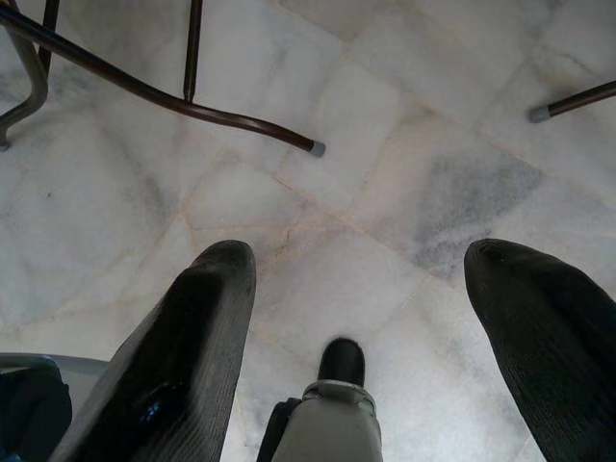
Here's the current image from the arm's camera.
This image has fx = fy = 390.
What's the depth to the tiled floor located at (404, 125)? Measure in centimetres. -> 69.9 cm
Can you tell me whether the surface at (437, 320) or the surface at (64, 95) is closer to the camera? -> the surface at (437, 320)
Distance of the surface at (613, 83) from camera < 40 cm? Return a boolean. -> false
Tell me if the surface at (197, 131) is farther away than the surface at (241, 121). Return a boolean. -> true
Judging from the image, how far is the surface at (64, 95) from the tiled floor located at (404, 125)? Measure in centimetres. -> 71.4 cm
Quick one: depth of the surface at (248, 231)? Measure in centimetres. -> 69.6 cm
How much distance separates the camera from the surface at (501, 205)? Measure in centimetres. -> 65.1 cm
